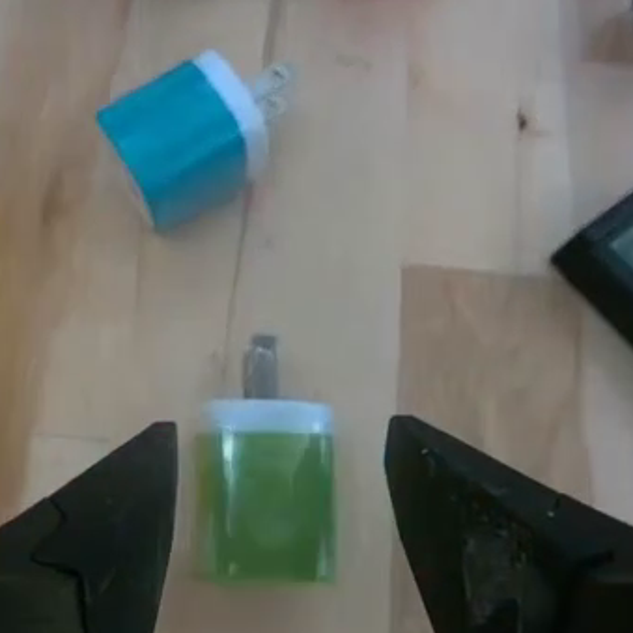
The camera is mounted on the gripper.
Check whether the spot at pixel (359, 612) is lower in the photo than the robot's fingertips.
Yes.

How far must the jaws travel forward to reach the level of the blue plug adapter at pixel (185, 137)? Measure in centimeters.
5.1 centimeters.

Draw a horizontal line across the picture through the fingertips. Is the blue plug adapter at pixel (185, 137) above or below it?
Above.

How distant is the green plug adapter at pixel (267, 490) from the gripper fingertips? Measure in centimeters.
1.0 centimeters.

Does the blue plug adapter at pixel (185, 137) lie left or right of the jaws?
Left.

